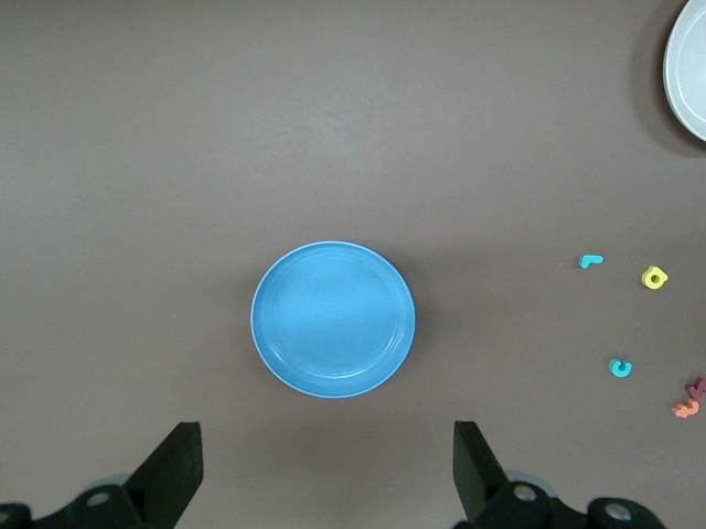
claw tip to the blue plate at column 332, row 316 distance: 36.9 centimeters
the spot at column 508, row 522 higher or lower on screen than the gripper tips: lower
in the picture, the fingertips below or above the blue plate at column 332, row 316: below
